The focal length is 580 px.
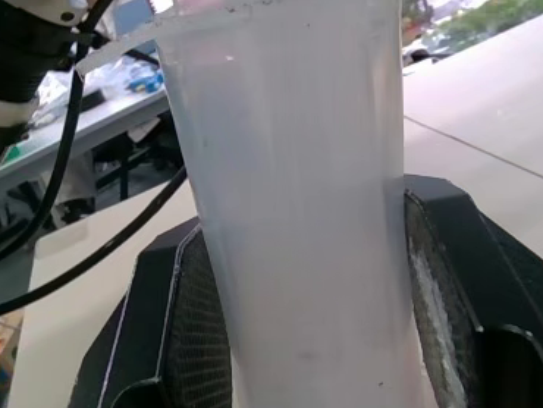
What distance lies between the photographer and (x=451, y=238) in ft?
0.242

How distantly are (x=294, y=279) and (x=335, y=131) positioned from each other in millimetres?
23

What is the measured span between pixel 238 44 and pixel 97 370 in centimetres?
4.3

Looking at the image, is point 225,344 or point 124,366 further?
point 225,344

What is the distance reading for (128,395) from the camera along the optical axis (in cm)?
6.1

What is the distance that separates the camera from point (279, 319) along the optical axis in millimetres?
89

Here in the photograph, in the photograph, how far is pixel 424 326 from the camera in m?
0.086

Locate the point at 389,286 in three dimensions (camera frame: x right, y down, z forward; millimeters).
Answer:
(18, 13, 89)

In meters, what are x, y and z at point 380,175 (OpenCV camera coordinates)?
(0.016, -0.004, 0.084)

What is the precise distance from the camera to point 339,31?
7.4cm

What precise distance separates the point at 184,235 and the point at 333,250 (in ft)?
0.074

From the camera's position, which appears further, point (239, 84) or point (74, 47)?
point (74, 47)

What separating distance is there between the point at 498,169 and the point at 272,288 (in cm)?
39.8

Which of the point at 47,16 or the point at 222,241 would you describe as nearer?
the point at 222,241

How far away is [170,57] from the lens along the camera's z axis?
0.251ft

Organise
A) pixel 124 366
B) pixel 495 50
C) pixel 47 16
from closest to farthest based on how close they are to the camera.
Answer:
pixel 124 366 < pixel 47 16 < pixel 495 50

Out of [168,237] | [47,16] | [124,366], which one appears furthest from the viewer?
[47,16]

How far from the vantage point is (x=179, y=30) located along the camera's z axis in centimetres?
7.4

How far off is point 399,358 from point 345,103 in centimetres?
4.3

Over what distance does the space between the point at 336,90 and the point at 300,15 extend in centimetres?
1.1

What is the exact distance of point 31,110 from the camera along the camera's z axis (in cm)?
25.5

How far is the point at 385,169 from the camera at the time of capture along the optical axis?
8.4 centimetres

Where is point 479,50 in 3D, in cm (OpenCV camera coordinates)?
(25.1, -18.6, 70.2)
